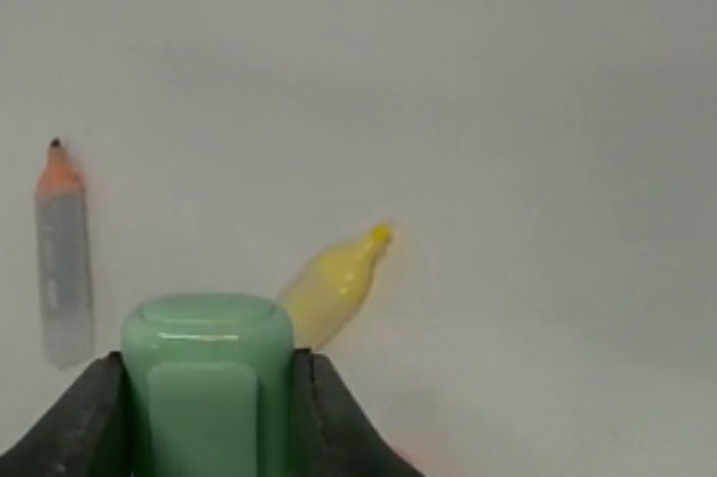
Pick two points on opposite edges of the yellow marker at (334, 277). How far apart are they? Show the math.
True span ~ 2.3 cm
Opposite edges: (315, 258), (363, 306)
Apparent span = sqrt((363 - 315)**2 + (306 - 258)**2) = 68 px
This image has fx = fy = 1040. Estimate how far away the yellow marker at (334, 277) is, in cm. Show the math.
Depth = focal length * true span / apparent span = 1040 * 2.3 / 68 = 35.2 cm
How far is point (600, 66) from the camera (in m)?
0.316
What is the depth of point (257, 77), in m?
0.405
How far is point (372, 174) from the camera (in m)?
0.361
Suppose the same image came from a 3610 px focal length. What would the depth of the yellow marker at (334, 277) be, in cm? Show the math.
Depth = focal length * true span / apparent span = 3610 * 2.3 / 68 = 122.1 cm
